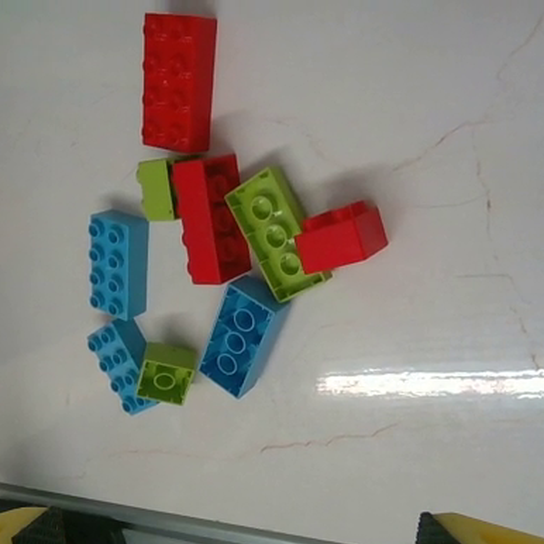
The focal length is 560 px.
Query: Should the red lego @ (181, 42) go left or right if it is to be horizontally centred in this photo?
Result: right
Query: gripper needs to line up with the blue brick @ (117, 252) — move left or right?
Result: left
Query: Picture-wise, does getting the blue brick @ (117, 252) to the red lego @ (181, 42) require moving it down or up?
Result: up
